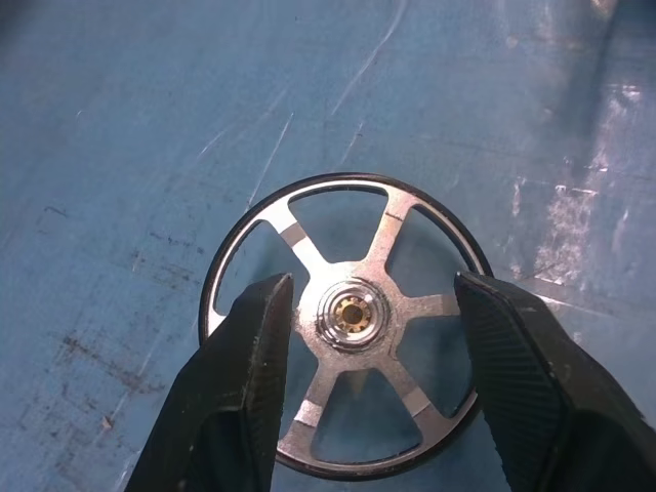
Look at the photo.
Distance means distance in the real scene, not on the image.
dist point x=476, y=326 to point x=71, y=339:
171 mm
viewer distance to point x=318, y=475:
102 mm
point x=157, y=298 depth (from camera):
167 mm
farther target (point x=476, y=326, point x=216, y=113):
point x=216, y=113
point x=216, y=113–point x=157, y=298 distance:
90 mm
point x=13, y=251 camera distance:
205 mm
point x=318, y=475 ↔ point x=13, y=251 distance:
200 mm
